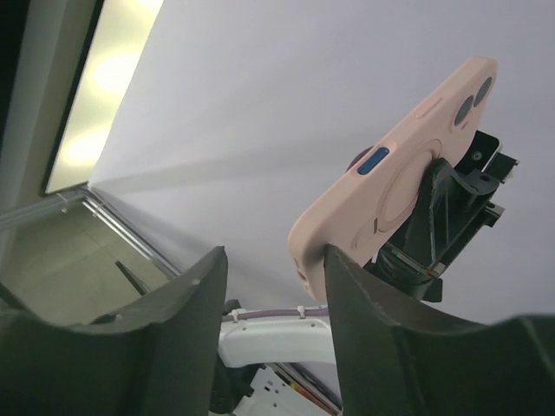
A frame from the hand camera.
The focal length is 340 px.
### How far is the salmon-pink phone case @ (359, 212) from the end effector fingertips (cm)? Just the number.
4.1

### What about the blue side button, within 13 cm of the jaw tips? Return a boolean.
True

